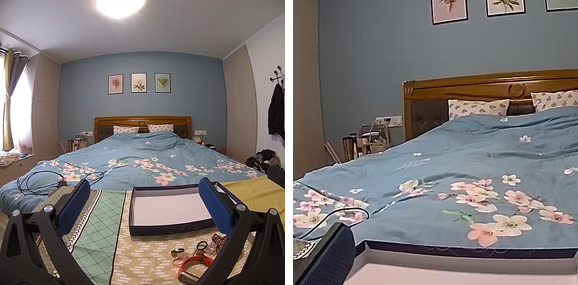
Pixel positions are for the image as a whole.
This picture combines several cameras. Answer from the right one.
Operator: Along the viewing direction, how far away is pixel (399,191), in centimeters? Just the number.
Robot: 108.7
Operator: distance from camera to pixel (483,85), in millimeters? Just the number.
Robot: 2409
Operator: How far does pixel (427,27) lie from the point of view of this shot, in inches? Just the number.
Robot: 102.2
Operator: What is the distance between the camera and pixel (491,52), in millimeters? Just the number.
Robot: 2434
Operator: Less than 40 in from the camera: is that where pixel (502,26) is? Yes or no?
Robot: no
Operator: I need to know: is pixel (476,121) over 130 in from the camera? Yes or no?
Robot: no
